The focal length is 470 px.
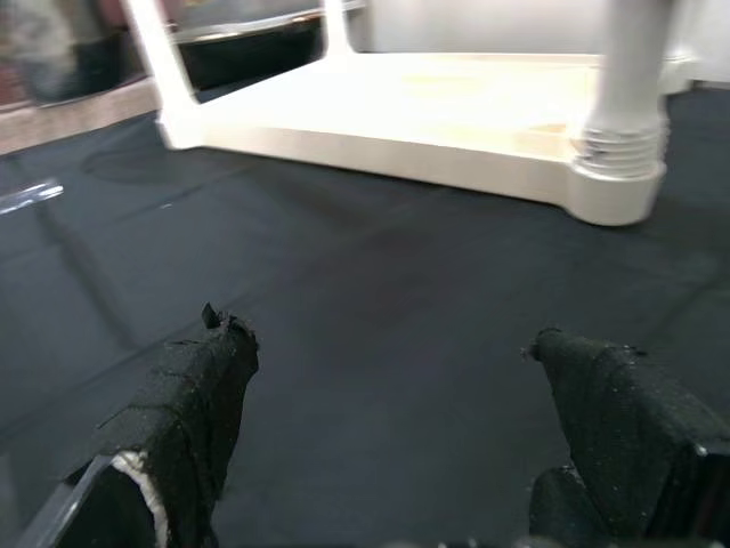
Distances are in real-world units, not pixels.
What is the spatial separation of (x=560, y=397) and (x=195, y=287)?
234 mm

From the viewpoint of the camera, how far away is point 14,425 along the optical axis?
0.205 meters

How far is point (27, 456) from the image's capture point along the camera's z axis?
191 millimetres

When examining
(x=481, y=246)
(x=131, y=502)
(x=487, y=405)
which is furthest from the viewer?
(x=481, y=246)

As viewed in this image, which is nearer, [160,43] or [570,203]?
[570,203]

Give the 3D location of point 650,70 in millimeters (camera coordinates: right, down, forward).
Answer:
(148, -109, 247)

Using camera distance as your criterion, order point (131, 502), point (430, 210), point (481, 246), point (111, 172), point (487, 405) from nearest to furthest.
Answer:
point (131, 502) → point (487, 405) → point (481, 246) → point (430, 210) → point (111, 172)

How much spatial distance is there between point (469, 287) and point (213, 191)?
0.836 feet

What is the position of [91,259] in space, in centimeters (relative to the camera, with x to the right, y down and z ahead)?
(-19.5, -1.1, 32.4)

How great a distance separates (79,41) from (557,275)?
38.74 inches

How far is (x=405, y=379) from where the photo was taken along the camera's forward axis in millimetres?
202

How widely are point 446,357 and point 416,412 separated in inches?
1.30

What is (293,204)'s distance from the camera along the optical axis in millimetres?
362

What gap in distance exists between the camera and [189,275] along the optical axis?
293 millimetres

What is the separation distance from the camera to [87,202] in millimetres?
413

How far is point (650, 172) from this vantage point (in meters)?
0.272

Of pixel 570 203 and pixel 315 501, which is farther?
pixel 570 203

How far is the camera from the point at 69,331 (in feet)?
0.847

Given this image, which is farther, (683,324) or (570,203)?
(570,203)

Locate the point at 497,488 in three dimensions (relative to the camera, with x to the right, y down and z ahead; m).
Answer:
(0.043, 0.072, 0.157)

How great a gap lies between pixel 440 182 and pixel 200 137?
295mm

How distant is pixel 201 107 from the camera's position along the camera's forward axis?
52.5 centimetres
